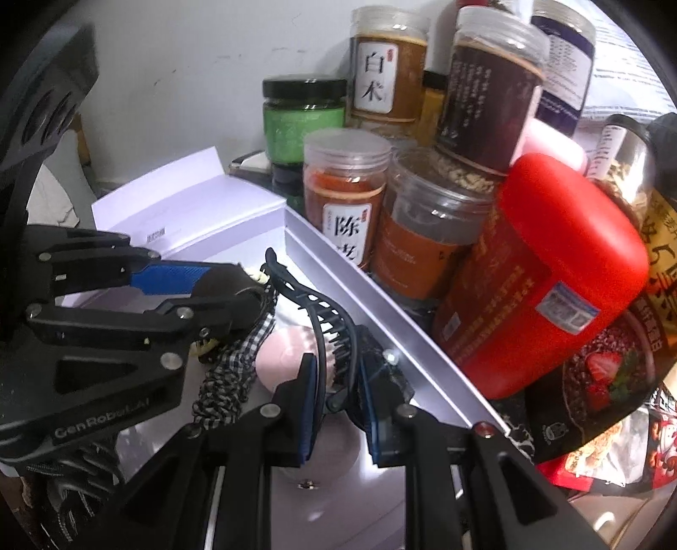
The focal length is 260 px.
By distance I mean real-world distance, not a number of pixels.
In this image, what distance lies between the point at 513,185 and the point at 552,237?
35 millimetres

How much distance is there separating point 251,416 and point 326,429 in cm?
5.4

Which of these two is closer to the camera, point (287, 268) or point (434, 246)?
point (434, 246)

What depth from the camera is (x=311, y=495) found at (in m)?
0.121

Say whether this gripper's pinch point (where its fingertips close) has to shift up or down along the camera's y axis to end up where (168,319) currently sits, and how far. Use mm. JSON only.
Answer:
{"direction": "up", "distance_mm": 27}

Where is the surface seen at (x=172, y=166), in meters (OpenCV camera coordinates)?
(-0.247, -0.192, 0.302)

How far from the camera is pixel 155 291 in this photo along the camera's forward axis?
11.0cm

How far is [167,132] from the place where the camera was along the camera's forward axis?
14.99 inches

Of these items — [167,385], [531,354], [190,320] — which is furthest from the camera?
[531,354]

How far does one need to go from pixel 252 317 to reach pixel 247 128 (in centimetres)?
34.2

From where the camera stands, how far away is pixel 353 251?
0.649 ft

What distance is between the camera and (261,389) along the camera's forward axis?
16.1cm

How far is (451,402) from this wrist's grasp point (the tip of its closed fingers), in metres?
0.070

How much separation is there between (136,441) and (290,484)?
118 mm

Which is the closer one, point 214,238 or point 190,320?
point 190,320

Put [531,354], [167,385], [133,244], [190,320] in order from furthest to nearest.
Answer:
[133,244] > [531,354] > [190,320] > [167,385]

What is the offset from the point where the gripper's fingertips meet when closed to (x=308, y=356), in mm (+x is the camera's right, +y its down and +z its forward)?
(-14, -7, -12)

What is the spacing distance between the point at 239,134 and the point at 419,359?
16.12 inches

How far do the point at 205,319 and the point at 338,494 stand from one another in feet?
0.412

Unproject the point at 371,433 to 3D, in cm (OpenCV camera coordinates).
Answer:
(1.1, 4.5, 7.3)

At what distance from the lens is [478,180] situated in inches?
5.00

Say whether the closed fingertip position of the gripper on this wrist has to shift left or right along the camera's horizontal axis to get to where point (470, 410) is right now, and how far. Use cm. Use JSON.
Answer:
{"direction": "right", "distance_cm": 7.2}

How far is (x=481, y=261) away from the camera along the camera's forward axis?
125 mm

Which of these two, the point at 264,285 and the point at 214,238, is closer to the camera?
the point at 264,285

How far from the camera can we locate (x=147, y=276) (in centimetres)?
10.4

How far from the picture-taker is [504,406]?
0.160 meters

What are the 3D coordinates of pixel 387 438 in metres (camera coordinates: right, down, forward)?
(0.016, 0.045, 0.069)
